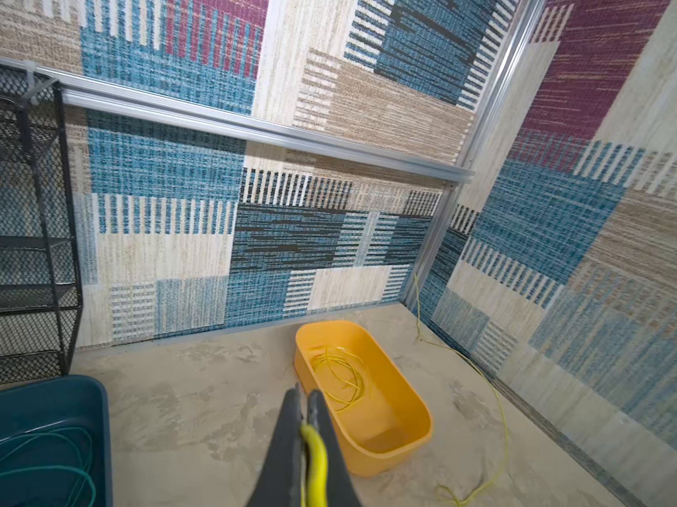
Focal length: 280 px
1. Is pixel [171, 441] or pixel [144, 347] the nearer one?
Pixel [171, 441]
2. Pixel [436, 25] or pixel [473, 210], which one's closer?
Pixel [436, 25]
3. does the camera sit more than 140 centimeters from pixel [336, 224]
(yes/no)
No
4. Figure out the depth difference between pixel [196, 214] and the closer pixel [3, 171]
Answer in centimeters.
16.6 centimeters
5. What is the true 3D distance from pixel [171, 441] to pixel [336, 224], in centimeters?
46.8 centimeters
